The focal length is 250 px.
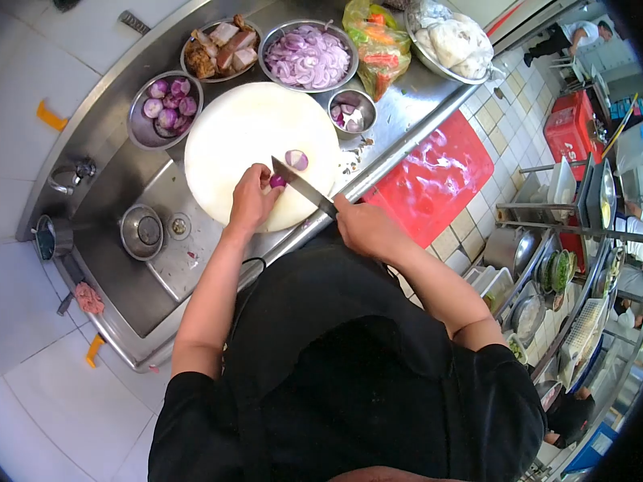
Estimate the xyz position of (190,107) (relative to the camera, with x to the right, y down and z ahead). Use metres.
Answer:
(-0.340, -0.351, 0.517)

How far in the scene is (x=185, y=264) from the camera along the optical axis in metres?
0.939

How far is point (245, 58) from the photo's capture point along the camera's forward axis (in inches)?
17.82

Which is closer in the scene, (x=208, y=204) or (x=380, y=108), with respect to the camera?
(x=208, y=204)

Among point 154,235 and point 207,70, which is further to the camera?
point 154,235

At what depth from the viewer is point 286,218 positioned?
53.2 centimetres

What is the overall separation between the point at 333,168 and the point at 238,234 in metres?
0.267

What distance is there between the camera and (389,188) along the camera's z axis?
2.984ft

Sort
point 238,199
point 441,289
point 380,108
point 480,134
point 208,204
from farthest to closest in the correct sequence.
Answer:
point 480,134
point 380,108
point 208,204
point 238,199
point 441,289

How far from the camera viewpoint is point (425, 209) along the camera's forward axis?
929 mm

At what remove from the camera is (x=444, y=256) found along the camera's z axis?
158.2 cm

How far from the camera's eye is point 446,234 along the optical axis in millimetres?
1548

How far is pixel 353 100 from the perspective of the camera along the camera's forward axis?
0.591 metres

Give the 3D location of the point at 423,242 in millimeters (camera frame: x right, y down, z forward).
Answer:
(413, 11, 944)

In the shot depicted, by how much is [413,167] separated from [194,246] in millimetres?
953

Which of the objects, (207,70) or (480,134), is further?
(480,134)

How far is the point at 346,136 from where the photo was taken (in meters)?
0.622

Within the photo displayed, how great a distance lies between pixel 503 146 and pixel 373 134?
1.798m

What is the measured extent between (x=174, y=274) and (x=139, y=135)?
2.136 feet

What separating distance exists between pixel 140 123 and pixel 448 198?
3.712ft

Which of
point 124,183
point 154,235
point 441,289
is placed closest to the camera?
point 441,289

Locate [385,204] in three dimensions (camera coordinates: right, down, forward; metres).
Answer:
(0.241, -0.136, 0.907)

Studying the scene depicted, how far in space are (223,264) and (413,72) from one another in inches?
29.79
